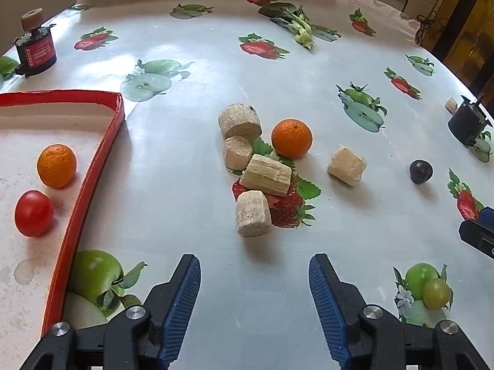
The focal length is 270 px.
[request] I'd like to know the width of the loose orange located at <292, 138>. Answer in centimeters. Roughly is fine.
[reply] 4 cm.
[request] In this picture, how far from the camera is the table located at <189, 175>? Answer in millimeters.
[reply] 214 mm.
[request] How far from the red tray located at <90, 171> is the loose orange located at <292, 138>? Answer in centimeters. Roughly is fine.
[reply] 16 cm.
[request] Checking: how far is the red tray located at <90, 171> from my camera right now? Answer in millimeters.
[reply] 164 mm.
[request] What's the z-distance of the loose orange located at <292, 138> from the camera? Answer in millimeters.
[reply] 225 mm.
